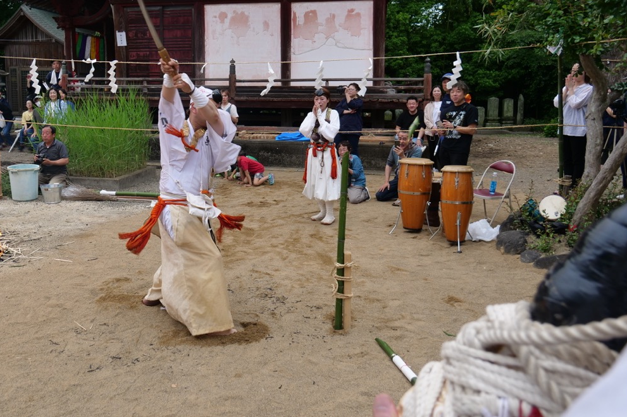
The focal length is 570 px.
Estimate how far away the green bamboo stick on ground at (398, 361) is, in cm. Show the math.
Edges: (376, 337), (414, 382)
True span: about 34.0 cm
Apparent span = sqrt((414 - 376)^2 + (382 - 337)^2) = 59 px
Depth = focal length * true span / apparent span = 570 * 34.0 / 59 = 328.5 cm
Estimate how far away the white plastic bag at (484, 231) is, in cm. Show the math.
Edges: (467, 230), (499, 230)
True span: about 34.2 cm
Apparent span = 499 - 467 = 32 px
Depth = focal length * true span / apparent span = 570 * 34.2 / 32 = 609.2 cm
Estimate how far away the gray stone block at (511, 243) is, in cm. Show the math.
Edges: (496, 241), (527, 241)
True span: about 30.8 cm
Apparent span = 527 - 496 = 31 px
Depth = focal length * true span / apparent span = 570 * 30.8 / 31 = 566.3 cm
